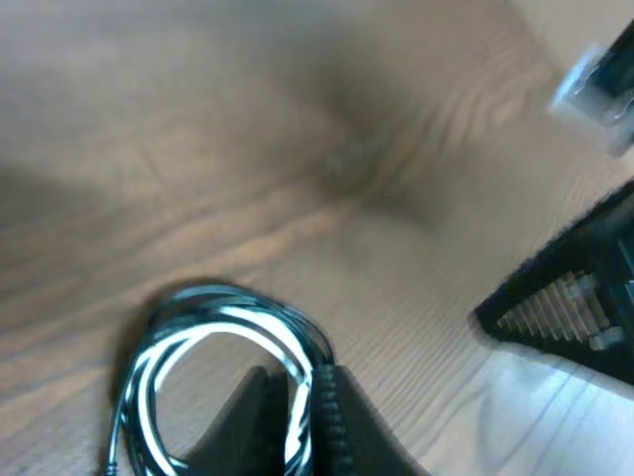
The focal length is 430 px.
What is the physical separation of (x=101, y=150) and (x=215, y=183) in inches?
2.88

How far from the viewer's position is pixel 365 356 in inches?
11.90

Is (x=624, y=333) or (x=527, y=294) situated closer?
(x=624, y=333)

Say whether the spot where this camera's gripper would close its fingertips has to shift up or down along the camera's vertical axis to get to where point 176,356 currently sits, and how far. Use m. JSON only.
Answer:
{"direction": "down", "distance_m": 0.032}

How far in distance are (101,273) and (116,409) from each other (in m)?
0.072

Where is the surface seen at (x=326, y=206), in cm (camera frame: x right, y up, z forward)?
(0.7, 2.4, 33.3)

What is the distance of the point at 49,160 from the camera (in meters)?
0.236

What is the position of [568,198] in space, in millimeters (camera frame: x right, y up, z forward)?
(313, 49, 545)

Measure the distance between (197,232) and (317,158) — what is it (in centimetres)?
12.4

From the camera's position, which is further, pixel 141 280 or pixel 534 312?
pixel 141 280

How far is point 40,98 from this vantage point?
245mm

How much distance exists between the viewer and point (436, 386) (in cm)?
32.6

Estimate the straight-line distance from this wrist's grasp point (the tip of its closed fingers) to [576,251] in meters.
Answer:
0.129

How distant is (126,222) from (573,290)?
228 millimetres

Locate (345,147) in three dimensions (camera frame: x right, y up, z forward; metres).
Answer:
(0.024, 0.077, 0.367)

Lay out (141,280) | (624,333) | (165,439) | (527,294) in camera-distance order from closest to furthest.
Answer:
(624,333) → (527,294) → (165,439) → (141,280)

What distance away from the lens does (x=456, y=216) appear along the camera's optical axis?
413mm

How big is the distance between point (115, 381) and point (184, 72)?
8.44 inches

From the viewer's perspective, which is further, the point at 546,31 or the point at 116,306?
the point at 546,31

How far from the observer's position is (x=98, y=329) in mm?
219

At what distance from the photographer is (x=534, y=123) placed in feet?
1.872

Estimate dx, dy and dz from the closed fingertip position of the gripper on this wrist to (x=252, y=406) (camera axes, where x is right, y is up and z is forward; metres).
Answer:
(-0.006, 0.005, -0.022)

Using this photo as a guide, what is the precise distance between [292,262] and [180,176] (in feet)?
0.309

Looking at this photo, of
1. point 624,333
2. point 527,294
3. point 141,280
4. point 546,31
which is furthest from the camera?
point 546,31

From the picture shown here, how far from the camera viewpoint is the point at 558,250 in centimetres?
17.4

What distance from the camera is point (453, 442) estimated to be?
0.316 m

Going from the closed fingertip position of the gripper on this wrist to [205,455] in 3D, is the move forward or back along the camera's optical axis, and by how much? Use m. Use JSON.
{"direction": "back", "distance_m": 0.036}
